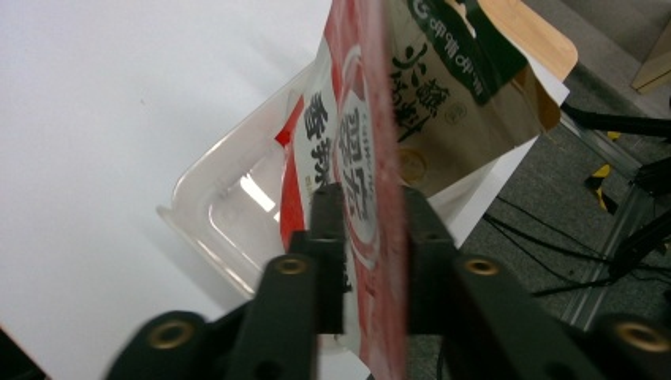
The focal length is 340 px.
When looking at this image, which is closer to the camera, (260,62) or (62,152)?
(62,152)

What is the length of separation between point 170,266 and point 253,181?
0.291ft

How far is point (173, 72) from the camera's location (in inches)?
11.66

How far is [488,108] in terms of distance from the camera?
17.6 cm

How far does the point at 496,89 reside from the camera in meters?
0.16

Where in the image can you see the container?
[217, 222]

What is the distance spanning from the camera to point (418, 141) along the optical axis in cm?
22.9

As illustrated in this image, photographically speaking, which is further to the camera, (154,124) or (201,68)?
(201,68)

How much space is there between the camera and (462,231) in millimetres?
300

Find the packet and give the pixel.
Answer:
[360, 151]

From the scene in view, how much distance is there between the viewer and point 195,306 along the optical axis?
245mm

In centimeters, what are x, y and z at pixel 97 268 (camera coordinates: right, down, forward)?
(-16.7, 5.5, 24.1)

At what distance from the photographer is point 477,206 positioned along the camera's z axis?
310 mm

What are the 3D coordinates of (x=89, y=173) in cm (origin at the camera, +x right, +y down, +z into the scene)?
(-18.6, -1.3, 25.9)

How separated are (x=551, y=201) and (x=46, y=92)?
121.2 centimetres

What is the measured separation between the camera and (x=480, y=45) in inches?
6.22

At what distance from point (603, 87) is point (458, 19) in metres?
1.44

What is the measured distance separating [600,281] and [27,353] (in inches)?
50.67

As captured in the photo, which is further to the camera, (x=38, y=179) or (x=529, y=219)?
(x=529, y=219)
